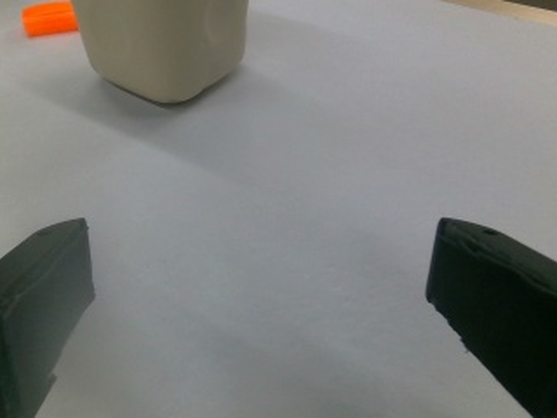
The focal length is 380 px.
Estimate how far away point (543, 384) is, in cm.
6.5
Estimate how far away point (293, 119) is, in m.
0.219
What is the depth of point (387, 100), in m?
0.233
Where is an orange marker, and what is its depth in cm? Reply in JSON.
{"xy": [47, 18], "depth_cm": 28.0}
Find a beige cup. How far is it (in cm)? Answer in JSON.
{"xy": [162, 44], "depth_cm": 19.0}
